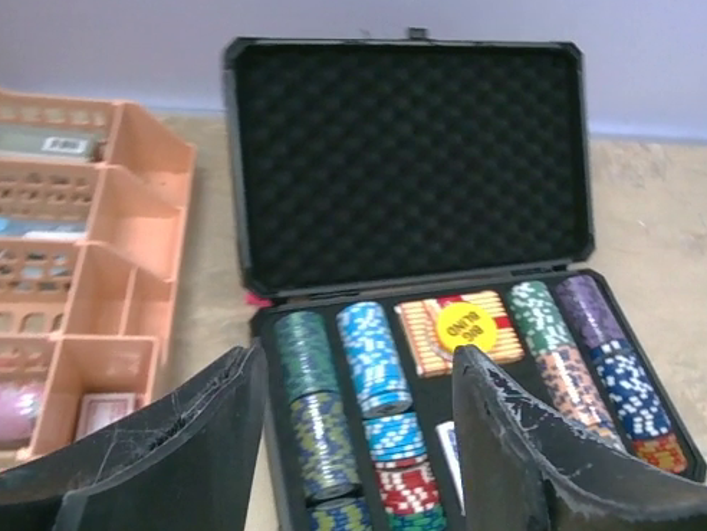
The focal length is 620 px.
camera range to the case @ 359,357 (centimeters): 47.3
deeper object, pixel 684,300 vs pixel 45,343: pixel 684,300
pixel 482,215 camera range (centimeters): 57.0
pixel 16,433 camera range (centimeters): 43.2
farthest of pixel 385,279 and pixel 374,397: pixel 385,279
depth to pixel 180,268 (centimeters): 52.3
